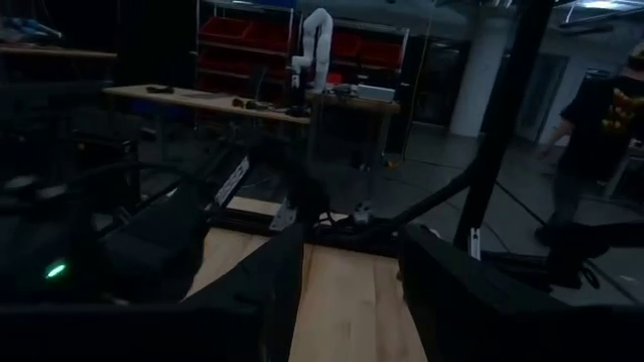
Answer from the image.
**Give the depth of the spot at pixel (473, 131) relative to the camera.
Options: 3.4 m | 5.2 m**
5.2 m

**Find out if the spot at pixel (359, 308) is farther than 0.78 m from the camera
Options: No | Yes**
No

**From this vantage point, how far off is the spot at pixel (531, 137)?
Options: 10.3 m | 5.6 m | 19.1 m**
5.6 m

